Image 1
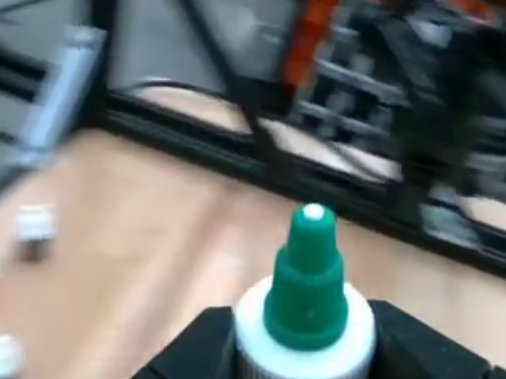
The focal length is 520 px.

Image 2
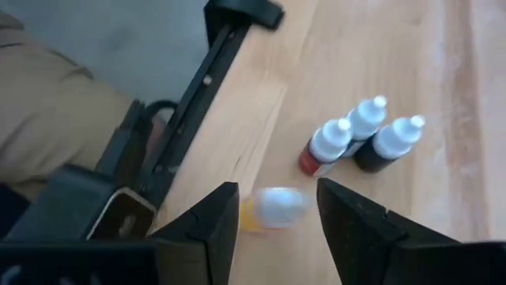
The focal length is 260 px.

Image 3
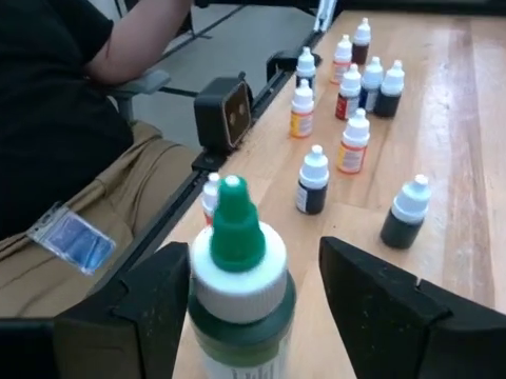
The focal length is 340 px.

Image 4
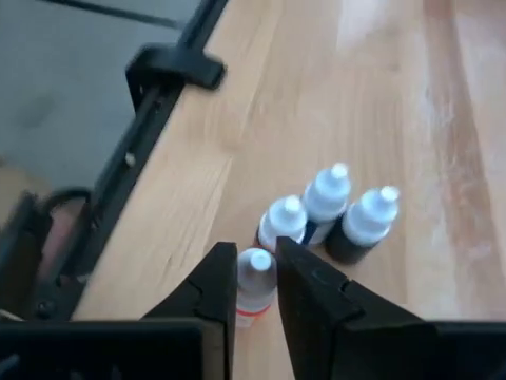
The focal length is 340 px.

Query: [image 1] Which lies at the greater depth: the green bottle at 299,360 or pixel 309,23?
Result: Pixel 309,23, it's more distant.
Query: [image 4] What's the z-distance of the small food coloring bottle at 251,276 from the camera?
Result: Roughly 4.0 inches from the viewpoint.
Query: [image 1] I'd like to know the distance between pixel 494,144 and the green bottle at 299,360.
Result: About 11.9 inches apart.
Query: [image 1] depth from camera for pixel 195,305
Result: It's 15.9 inches away.
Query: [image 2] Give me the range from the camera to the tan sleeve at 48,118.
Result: Estimated at 14.6 inches.
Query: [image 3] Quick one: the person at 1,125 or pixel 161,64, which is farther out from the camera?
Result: Pixel 161,64 lies farther out.
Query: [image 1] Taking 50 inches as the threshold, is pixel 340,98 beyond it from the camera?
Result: Yes.
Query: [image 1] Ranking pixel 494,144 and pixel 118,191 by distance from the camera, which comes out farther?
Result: Pixel 118,191.
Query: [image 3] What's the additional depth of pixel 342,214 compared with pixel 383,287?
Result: Depth difference is 6.5 inches.
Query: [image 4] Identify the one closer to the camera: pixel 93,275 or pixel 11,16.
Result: The nearer one is pixel 93,275.
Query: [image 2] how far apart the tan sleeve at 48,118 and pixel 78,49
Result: That's roughly 43.0 inches.
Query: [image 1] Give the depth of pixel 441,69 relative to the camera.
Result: 18.5 inches or so.
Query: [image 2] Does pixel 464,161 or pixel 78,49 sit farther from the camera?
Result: Pixel 78,49 is more distant.
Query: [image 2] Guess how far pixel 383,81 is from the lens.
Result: Approximately 7.6 inches.
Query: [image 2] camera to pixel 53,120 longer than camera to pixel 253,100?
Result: Yes.
